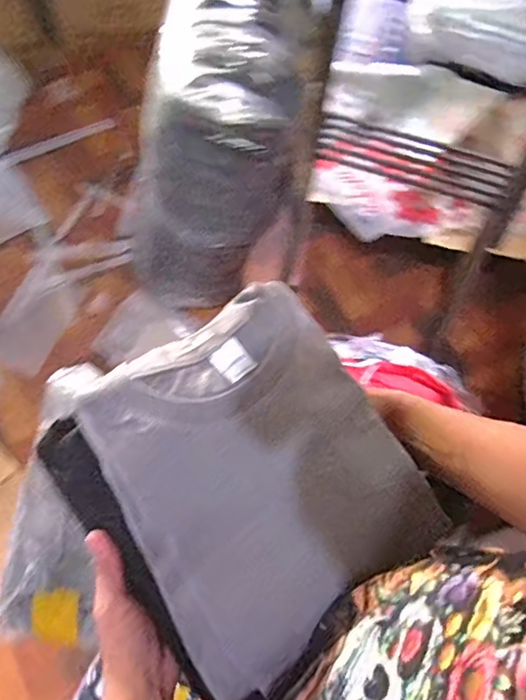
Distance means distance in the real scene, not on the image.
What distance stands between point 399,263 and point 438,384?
44.0cm

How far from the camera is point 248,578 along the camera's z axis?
1.373 ft

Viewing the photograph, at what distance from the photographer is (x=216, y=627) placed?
415mm

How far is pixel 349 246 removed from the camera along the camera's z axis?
56.12 inches

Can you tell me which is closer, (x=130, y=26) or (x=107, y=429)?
(x=107, y=429)

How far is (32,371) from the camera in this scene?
1483mm

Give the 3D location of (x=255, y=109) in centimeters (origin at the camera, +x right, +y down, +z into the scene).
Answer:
(-1.0, -35.8, 79.3)

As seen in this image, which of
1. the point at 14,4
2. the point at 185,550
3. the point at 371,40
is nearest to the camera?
the point at 185,550

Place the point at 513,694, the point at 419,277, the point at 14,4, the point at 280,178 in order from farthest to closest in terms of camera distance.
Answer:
1. the point at 14,4
2. the point at 419,277
3. the point at 280,178
4. the point at 513,694

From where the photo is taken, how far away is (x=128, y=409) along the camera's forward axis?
0.423 metres

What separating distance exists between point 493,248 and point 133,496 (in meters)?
1.134

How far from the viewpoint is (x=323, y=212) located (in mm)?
1380

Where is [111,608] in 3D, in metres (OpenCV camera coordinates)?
(-0.117, 0.199, 0.432)

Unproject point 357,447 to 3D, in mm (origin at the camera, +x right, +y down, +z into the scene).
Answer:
(83, 84, 475)

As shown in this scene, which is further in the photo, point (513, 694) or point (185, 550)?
point (185, 550)

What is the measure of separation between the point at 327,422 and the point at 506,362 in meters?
1.127

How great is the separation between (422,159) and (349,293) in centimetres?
47.5

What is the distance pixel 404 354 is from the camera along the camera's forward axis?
118.9cm

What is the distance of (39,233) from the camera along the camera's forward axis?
5.335 feet

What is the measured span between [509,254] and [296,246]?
1.774 ft

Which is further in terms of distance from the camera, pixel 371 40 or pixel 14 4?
pixel 371 40

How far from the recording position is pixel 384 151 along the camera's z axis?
112.9 centimetres

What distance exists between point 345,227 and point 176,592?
112.1 centimetres
